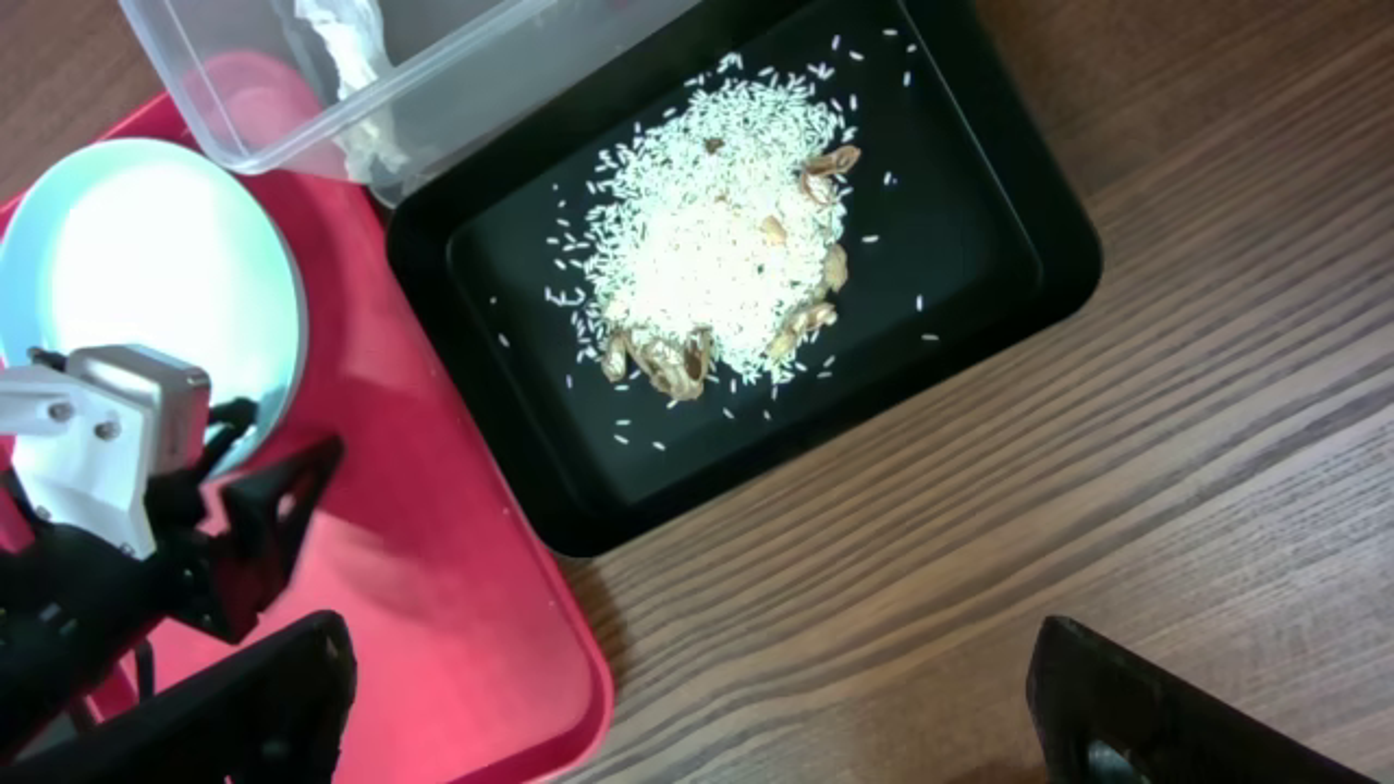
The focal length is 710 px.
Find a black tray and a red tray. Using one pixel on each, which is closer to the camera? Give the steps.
Black tray: at (989, 242), depth ≈ 31.8 cm
Red tray: at (486, 689), depth ≈ 38.0 cm
Comparison: 31.8 < 38.0
Answer: black tray
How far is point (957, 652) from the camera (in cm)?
34.1
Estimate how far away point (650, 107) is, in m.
0.335
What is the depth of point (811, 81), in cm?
32.3
